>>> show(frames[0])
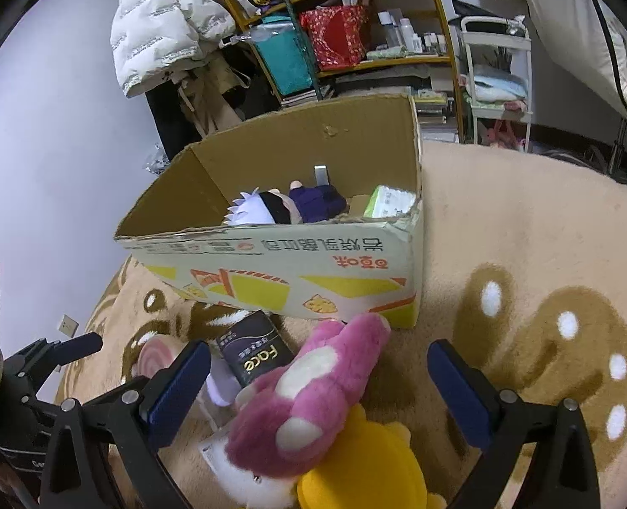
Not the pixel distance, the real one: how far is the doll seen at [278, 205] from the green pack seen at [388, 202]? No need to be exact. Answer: 116 mm
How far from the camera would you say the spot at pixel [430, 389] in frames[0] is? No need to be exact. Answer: 140 mm
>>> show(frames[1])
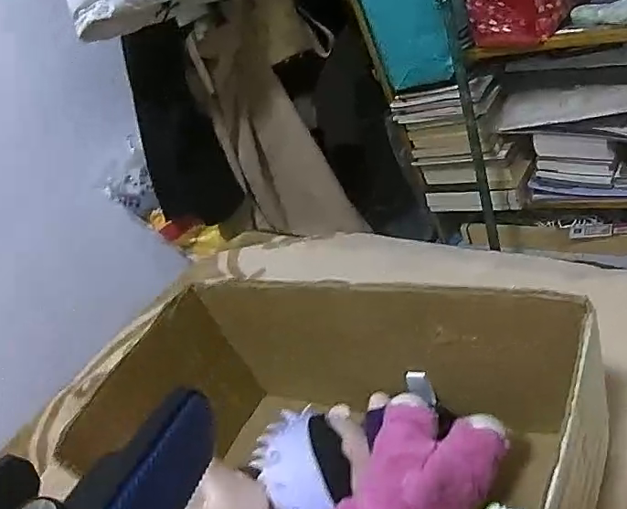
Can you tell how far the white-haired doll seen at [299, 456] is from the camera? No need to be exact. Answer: 282 mm
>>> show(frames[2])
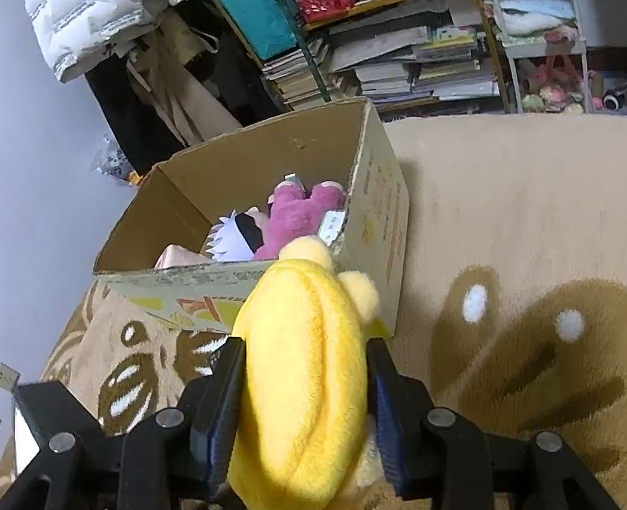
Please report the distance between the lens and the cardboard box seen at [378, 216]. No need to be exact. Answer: 238 mm
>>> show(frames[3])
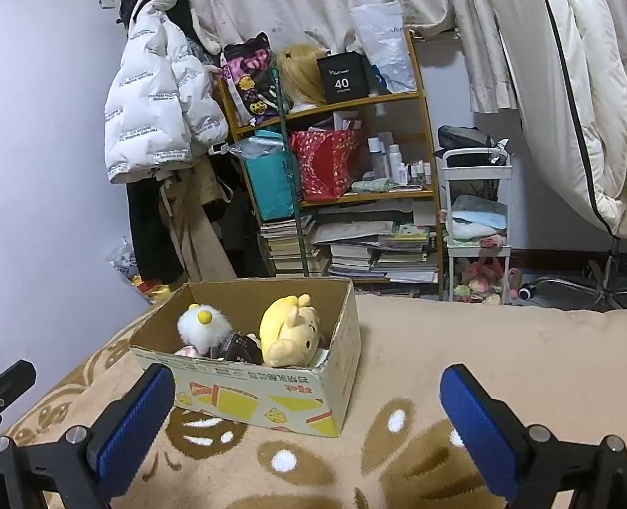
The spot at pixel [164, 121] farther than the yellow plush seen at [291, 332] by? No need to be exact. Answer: 596 mm
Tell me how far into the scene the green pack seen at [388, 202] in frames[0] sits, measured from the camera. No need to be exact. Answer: 140 mm
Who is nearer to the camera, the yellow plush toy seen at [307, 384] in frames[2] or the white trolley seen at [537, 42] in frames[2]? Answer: the yellow plush toy
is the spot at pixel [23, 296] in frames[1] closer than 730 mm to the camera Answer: nope
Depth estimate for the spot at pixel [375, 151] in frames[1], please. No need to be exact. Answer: 1230 mm
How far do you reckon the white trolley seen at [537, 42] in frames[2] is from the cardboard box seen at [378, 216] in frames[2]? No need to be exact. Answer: 677 mm
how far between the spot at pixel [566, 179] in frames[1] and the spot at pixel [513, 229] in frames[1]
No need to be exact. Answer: 166 mm
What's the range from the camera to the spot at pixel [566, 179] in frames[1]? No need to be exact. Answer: 963 mm
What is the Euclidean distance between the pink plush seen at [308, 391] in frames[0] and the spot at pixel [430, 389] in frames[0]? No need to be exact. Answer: 87 mm
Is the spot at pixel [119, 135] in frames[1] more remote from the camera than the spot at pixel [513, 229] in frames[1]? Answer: yep
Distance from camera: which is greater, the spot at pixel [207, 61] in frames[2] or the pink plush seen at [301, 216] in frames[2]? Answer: the spot at pixel [207, 61] in frames[2]
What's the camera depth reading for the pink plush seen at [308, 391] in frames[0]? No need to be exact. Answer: 110 mm
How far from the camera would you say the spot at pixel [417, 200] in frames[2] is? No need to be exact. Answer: 326 mm
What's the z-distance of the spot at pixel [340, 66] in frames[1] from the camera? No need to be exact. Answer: 1161 mm
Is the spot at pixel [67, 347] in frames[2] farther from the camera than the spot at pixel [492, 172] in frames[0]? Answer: yep
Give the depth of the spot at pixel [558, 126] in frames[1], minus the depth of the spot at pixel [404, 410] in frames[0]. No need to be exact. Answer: 786 mm
